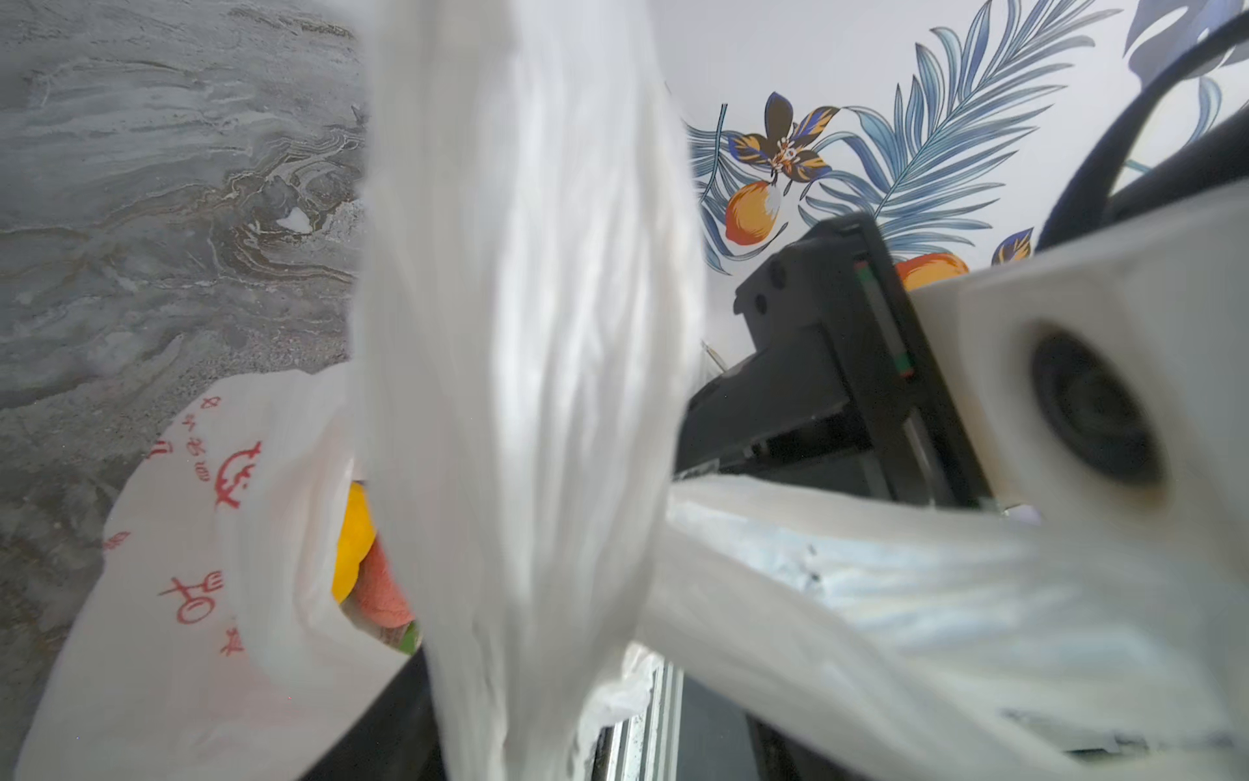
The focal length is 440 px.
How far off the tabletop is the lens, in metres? 0.316 m
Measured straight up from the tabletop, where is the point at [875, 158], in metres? 0.312 m
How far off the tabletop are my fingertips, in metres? 0.242 m
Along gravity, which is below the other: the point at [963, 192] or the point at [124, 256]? the point at [124, 256]
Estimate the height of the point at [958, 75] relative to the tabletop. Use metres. 0.402 m
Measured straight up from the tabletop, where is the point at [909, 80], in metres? 0.365 m
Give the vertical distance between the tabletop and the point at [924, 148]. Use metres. 0.356 m
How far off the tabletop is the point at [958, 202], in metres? 0.368 m
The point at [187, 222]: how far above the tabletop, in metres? 0.000 m
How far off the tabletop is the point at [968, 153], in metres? 0.390 m
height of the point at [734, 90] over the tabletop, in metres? 0.219 m
